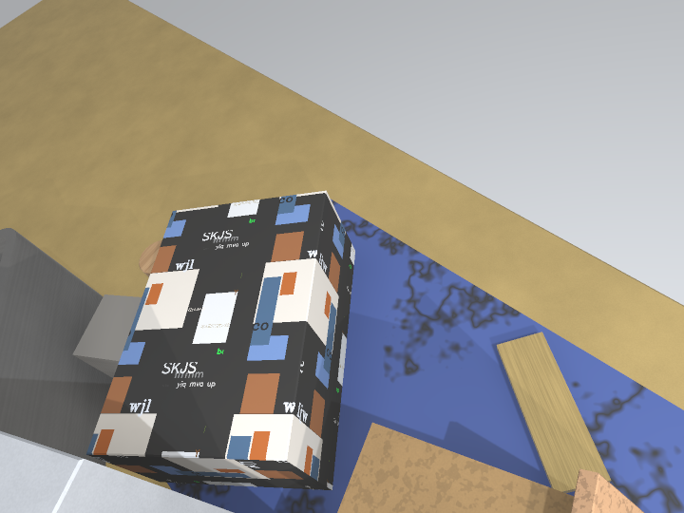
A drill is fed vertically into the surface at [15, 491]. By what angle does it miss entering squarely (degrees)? 0°
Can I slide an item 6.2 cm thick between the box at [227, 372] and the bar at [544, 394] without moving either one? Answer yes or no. Yes
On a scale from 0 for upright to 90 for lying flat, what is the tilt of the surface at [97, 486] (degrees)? 0°
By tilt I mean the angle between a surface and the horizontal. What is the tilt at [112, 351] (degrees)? 0°
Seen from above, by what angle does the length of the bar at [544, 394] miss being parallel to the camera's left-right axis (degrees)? 80°
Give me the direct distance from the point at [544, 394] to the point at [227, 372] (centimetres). 18.6 cm
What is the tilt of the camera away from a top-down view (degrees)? 39°
